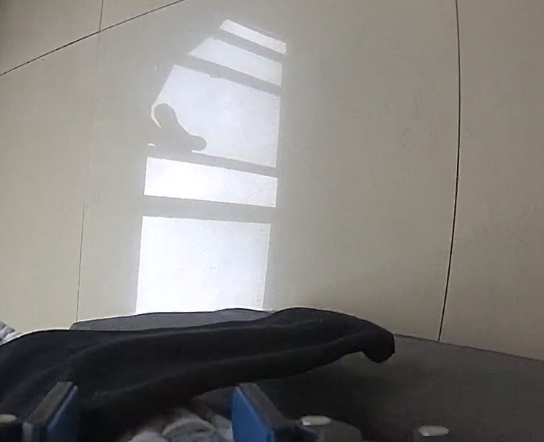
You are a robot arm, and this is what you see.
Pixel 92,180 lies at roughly 82 centimeters from the camera.
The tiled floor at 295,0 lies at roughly 57 centimeters from the camera.
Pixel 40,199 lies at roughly 95 centimeters from the camera.
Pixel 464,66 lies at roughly 44 centimeters from the camera.
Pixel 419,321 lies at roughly 46 centimeters from the camera.
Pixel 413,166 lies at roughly 47 centimeters from the camera.
